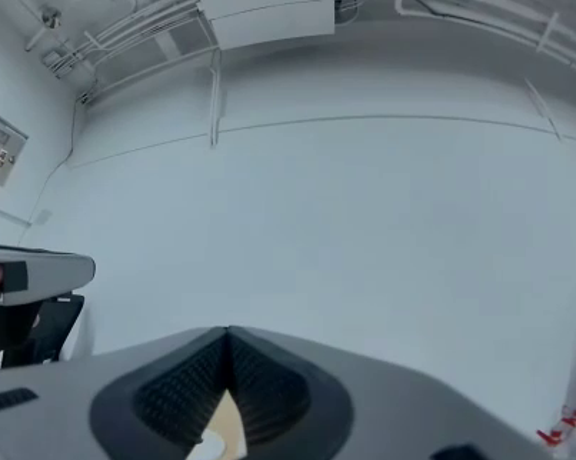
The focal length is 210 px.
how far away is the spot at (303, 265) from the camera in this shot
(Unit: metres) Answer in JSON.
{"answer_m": 0.902}
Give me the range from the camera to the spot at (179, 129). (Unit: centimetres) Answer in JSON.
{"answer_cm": 124.9}
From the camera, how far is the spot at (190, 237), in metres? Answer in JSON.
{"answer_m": 0.975}
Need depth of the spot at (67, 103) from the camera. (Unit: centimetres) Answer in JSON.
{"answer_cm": 122.6}
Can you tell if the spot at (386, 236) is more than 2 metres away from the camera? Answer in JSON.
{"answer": false}
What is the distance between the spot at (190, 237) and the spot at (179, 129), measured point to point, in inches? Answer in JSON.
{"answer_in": 32.4}
